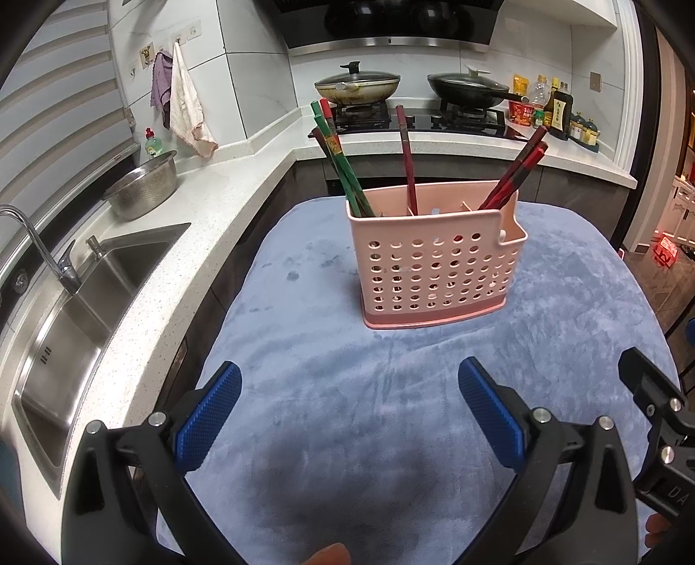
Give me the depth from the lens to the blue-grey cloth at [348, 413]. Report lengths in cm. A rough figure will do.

24 cm

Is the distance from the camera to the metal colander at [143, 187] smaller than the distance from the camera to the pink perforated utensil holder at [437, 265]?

no

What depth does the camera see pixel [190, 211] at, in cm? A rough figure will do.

51 cm

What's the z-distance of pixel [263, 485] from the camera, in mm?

188 mm

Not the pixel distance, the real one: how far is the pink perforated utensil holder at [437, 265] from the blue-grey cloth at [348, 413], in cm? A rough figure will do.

17 cm

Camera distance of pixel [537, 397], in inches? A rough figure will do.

8 in

